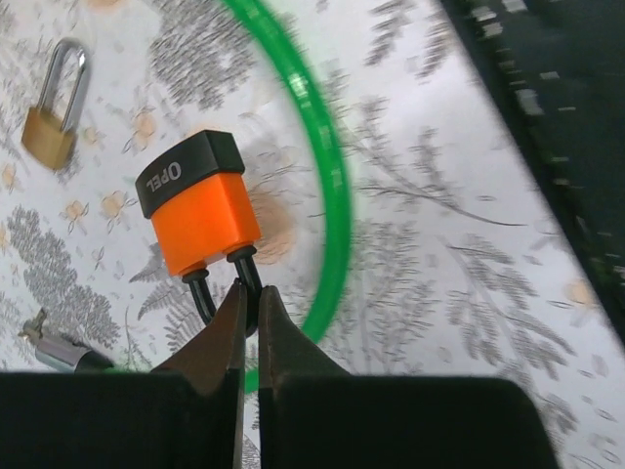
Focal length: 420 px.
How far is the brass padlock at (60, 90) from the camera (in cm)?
23.6
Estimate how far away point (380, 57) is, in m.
0.159
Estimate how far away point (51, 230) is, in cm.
28.8
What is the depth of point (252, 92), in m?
0.187
